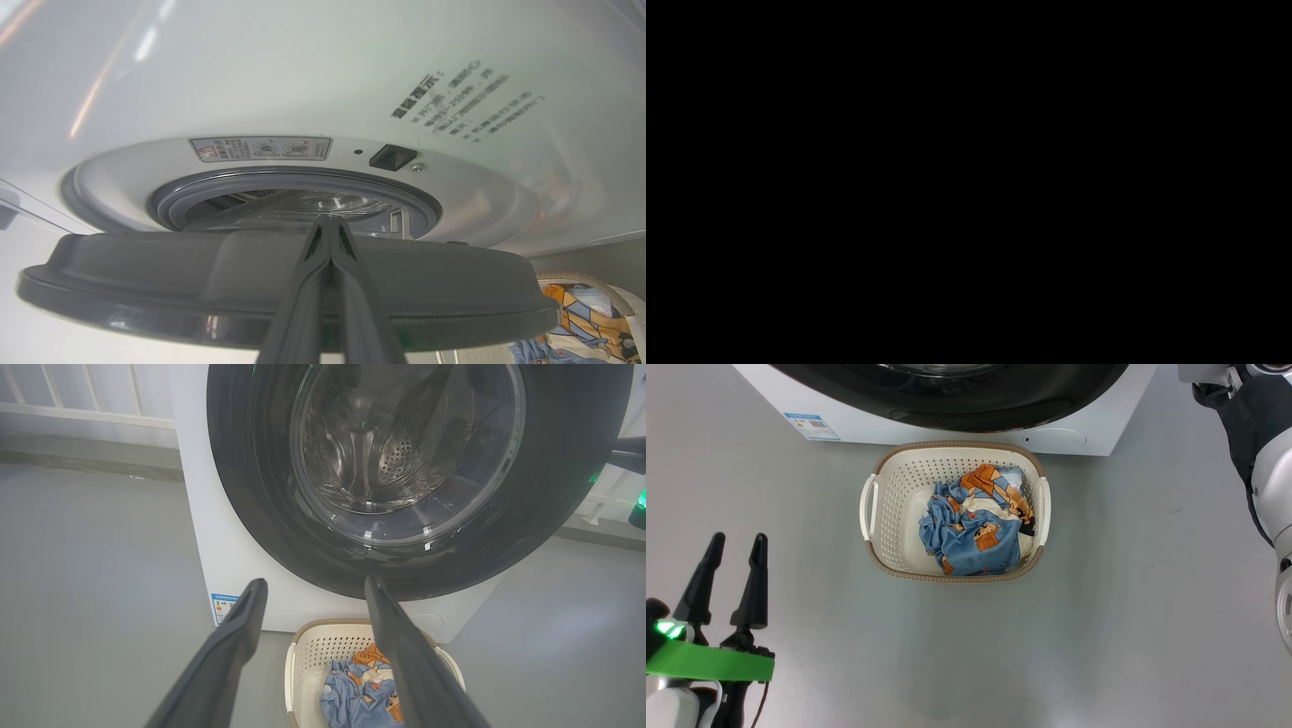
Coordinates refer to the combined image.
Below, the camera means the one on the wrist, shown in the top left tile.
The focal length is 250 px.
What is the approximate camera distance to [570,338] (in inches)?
12.64

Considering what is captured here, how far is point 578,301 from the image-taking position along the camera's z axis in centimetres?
32.7

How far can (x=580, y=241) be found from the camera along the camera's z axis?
305 millimetres

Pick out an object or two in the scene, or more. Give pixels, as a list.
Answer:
- grey rubber ring (292, 177)

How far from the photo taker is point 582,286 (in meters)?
0.325

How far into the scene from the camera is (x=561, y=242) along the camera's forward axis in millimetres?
309

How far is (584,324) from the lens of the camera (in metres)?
0.313
